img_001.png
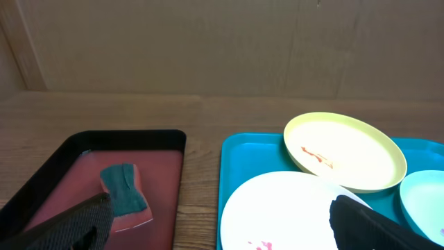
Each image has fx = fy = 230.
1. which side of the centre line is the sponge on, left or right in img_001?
left
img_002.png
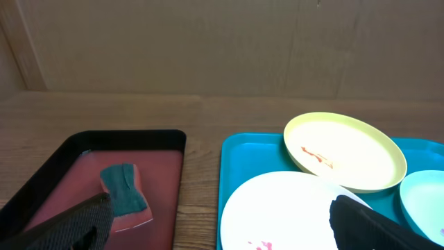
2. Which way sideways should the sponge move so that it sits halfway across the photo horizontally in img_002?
right
